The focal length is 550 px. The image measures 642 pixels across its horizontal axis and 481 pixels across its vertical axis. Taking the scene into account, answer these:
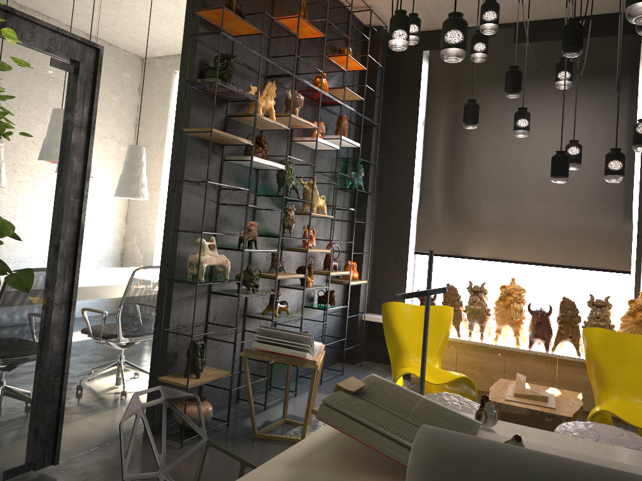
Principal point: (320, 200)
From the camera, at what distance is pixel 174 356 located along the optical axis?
385 cm

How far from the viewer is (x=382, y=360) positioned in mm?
6430

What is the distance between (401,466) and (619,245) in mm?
4769

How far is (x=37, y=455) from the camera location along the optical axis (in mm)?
3002

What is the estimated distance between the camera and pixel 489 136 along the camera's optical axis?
20.0 ft

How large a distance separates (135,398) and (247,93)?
8.34 feet

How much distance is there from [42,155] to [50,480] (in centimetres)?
175

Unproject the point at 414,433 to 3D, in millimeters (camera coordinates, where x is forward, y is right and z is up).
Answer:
(1498, 253, -629)

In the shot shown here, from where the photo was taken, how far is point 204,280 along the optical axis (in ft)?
12.4

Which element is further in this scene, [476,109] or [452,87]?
[452,87]

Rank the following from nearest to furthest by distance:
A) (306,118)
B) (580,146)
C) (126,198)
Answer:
(126,198) < (580,146) < (306,118)

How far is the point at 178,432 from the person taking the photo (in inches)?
151

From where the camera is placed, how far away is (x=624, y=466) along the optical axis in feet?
5.26

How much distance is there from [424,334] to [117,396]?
91.4 inches

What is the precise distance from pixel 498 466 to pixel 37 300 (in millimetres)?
2634

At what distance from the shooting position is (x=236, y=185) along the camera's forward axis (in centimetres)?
440

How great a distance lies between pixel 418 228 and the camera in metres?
6.38

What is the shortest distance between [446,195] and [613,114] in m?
1.87

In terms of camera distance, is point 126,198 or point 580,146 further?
point 580,146

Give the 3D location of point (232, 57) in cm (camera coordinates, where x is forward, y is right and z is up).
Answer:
(397, -63, 102)

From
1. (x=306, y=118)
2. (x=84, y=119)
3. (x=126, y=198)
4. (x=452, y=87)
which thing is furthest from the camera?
(x=452, y=87)

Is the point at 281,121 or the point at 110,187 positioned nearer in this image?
the point at 110,187

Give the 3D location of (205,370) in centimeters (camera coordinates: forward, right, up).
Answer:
(399, -83, -122)
